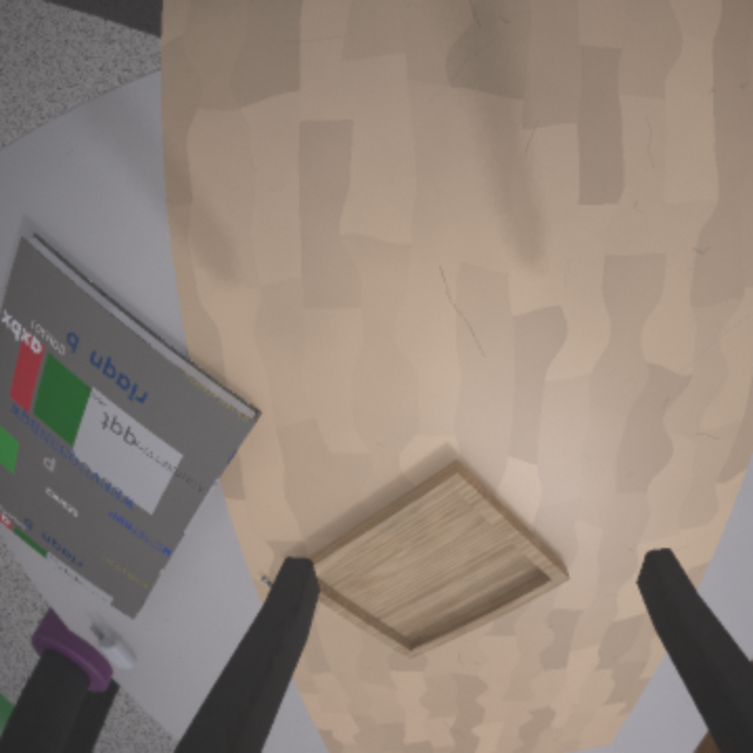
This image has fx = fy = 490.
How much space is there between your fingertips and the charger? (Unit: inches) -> 14.1 inches
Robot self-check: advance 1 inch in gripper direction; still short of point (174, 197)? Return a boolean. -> true
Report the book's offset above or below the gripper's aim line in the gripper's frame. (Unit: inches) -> 0.2 inches up
